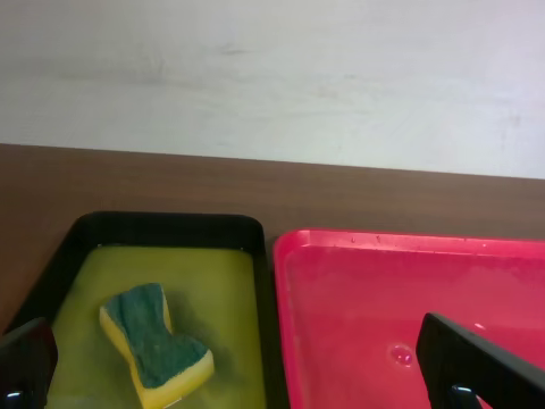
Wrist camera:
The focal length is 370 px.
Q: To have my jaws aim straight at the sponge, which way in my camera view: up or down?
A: Down.
